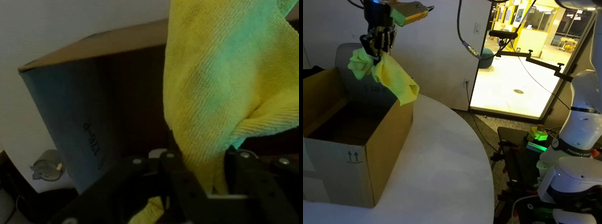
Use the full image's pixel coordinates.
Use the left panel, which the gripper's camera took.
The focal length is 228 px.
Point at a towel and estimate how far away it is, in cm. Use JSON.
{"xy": [217, 78], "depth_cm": 13.6}
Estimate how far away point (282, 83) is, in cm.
15.7
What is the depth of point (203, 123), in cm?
13.5
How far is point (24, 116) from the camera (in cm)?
67.1
